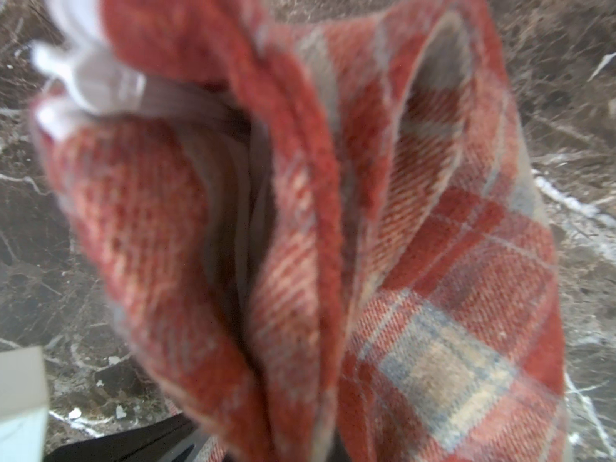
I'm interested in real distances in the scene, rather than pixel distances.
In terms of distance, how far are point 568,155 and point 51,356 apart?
1.167 ft

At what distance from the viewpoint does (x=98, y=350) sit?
0.177 metres

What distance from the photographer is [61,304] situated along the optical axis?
173mm

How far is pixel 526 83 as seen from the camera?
145 mm

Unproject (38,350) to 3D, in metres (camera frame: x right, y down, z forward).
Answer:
(-0.102, 0.042, 0.089)

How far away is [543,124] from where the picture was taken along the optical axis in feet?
0.484

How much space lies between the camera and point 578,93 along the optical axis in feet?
0.476

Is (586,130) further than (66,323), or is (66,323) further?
(66,323)

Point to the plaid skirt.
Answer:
(317, 240)

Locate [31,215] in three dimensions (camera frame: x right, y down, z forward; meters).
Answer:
(-0.194, -0.010, 0.165)

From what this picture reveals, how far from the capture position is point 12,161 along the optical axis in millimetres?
160

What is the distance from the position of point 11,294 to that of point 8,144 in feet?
0.333

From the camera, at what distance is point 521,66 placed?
0.144m

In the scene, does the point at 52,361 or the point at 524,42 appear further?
the point at 52,361

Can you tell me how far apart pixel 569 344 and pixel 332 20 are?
219 mm

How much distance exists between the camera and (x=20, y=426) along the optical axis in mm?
71

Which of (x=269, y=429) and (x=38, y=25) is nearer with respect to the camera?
(x=269, y=429)

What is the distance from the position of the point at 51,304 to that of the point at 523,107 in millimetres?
322
